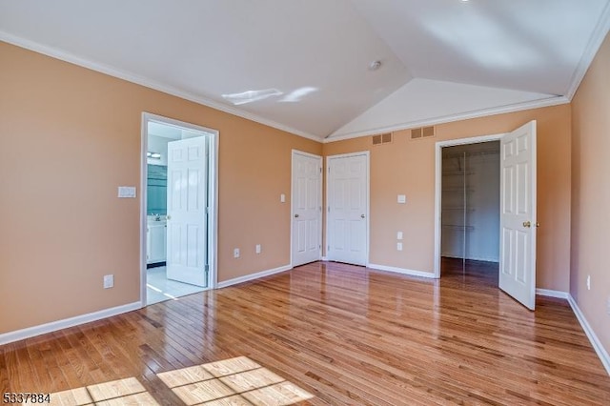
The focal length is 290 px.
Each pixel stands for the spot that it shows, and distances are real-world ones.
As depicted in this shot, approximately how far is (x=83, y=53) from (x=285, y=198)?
10.5 feet

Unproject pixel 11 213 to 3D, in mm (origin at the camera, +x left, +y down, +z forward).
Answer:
(2392, 82, 2359)

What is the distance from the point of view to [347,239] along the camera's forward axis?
551 cm

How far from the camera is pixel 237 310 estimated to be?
10.3 ft

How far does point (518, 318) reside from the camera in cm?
292

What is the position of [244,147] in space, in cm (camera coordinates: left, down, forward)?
(90, -83, 431)

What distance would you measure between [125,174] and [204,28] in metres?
1.67

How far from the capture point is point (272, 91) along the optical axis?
390cm

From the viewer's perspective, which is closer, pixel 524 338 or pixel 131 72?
pixel 524 338

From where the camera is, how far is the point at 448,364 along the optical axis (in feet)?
6.85

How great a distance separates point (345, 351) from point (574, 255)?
9.89 ft

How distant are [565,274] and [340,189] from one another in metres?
3.45

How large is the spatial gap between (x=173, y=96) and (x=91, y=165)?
1225mm

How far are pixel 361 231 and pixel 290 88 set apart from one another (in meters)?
2.78

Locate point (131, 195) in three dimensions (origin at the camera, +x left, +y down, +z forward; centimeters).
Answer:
(185, -8, 308)

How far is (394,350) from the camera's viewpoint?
2.29m

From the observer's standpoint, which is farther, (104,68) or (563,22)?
(104,68)

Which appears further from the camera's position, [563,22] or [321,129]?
[321,129]

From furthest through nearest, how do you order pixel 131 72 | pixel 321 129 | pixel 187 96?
1. pixel 321 129
2. pixel 187 96
3. pixel 131 72

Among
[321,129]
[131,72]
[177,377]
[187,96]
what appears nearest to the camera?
[177,377]

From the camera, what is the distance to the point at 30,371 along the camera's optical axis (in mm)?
1968

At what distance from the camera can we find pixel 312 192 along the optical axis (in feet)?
18.4

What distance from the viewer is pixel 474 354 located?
223cm
